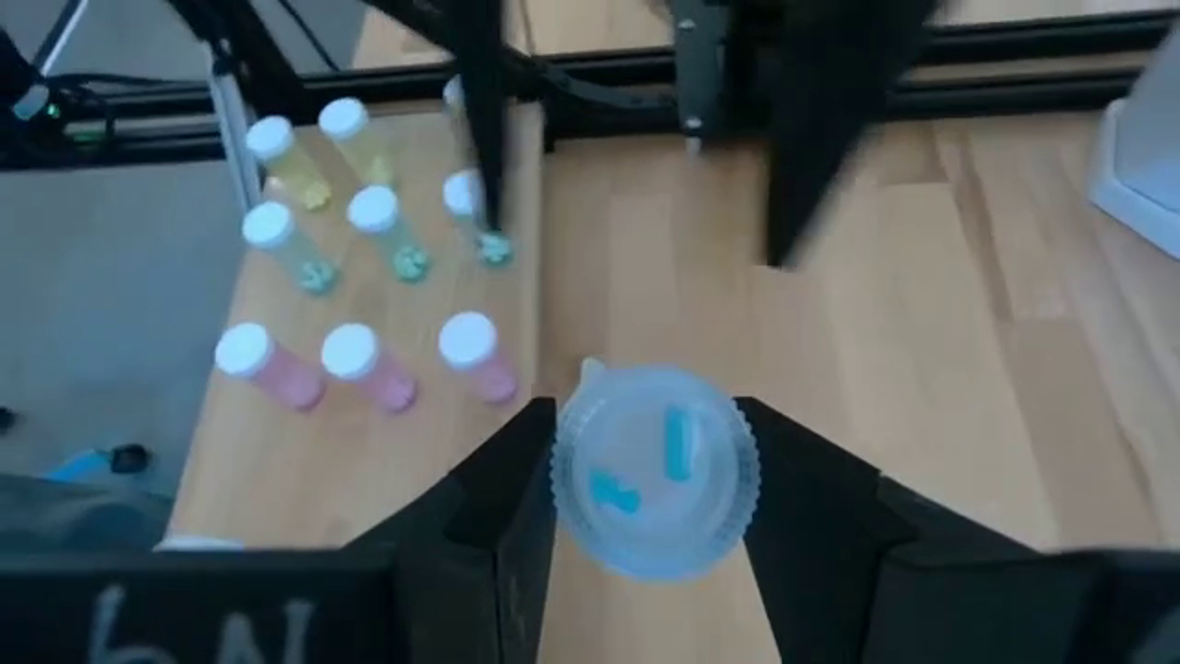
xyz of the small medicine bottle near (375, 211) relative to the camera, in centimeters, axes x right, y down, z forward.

-11.5, -6.4, 32.3

